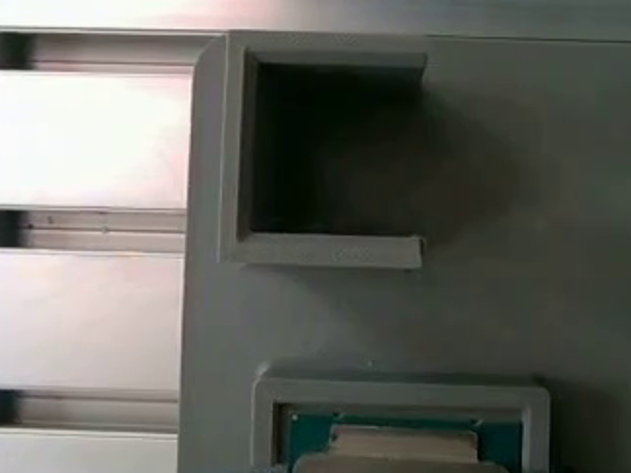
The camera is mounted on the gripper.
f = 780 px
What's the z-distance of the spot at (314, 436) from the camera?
about 15 cm
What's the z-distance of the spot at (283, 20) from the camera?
about 17 cm
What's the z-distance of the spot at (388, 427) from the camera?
about 15 cm
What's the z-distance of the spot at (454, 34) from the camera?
about 17 cm
